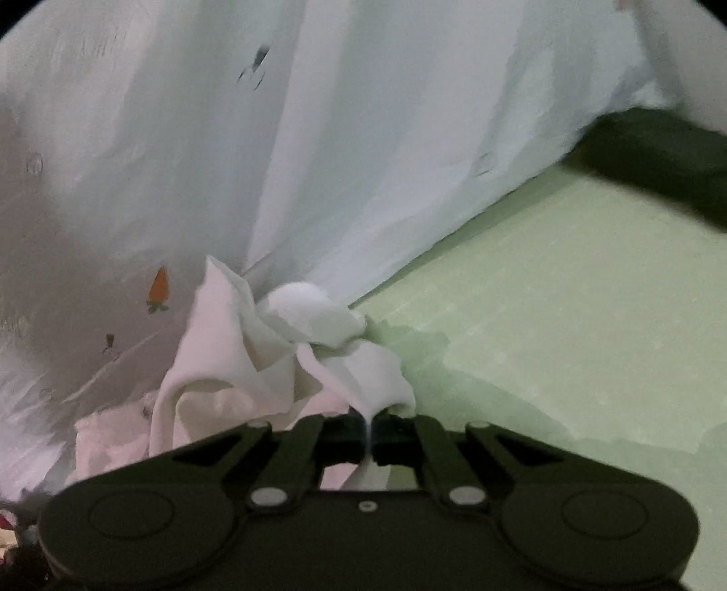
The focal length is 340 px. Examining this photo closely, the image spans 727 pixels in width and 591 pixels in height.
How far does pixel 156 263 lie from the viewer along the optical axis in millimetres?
309

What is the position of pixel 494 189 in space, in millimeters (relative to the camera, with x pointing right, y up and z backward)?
(149, 150, -366)

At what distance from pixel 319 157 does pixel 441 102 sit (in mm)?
141

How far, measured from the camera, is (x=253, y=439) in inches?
3.08

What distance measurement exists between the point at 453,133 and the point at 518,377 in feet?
0.841

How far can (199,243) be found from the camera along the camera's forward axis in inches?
12.50

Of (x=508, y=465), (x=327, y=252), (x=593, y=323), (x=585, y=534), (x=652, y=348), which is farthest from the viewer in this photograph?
(x=327, y=252)

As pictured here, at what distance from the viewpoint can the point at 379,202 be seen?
34.8 cm

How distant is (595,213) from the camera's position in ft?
1.100

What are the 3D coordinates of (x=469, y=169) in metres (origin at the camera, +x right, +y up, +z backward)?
(0.112, 0.164, -0.345)

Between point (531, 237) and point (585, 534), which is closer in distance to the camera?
point (585, 534)

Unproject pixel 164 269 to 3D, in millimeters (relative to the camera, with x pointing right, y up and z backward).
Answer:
(-224, 49, -317)

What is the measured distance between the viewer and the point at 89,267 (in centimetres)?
27.2

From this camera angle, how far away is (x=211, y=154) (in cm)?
27.1

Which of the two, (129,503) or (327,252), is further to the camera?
(327,252)

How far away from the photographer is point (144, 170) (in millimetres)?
252

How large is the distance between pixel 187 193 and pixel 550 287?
37.4 centimetres

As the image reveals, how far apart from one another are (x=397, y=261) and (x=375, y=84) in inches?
8.00

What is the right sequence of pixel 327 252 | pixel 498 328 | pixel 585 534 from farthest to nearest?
pixel 327 252, pixel 498 328, pixel 585 534

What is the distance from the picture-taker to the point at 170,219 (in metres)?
0.290

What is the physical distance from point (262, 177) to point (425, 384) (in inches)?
10.00

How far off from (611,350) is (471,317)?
0.143 meters
